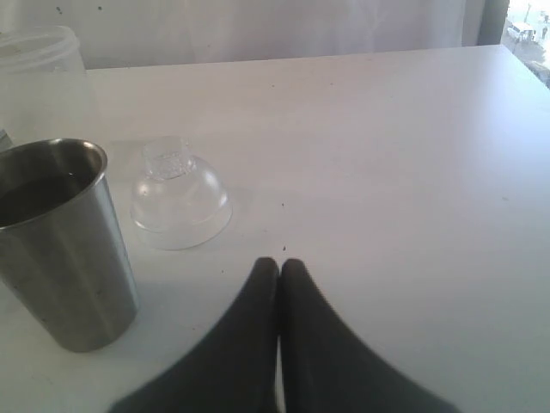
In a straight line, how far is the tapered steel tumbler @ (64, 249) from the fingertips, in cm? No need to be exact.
about 16 centimetres
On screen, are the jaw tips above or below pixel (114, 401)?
above
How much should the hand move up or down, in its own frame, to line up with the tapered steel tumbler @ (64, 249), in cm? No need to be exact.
down 4 centimetres
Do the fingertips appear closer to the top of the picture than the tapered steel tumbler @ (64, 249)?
no
